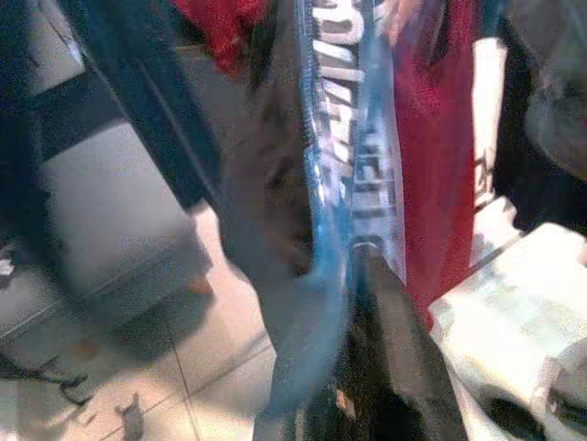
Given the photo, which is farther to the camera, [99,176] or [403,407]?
[99,176]

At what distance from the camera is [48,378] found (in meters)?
0.87

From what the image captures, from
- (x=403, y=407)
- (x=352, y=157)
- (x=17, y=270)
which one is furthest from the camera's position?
(x=17, y=270)

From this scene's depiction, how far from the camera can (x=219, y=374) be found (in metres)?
0.87

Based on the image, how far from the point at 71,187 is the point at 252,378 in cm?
61.2

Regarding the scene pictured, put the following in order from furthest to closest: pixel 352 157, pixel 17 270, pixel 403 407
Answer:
pixel 17 270
pixel 352 157
pixel 403 407

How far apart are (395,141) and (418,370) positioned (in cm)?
7.8

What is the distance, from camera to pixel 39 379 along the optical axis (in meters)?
0.85

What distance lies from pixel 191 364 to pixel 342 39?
0.92 meters

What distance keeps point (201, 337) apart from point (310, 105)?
3.023 ft

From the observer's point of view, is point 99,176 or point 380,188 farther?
point 99,176

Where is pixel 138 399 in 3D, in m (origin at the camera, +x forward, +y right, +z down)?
(0.872, -0.373, 0.436)

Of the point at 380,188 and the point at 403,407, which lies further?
the point at 380,188

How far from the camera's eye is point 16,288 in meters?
0.77

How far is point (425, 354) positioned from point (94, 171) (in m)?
0.96

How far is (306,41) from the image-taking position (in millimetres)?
124

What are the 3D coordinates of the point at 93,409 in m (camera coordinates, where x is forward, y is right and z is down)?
(0.875, -0.482, 0.462)

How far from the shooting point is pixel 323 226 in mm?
97

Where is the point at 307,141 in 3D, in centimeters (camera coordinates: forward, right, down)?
(11.5, 0.4, -2.3)

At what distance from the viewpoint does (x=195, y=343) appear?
930mm

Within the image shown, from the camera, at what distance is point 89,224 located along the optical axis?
2.688 feet

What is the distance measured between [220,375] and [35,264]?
18.79 inches

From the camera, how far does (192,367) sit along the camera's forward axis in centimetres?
89.5
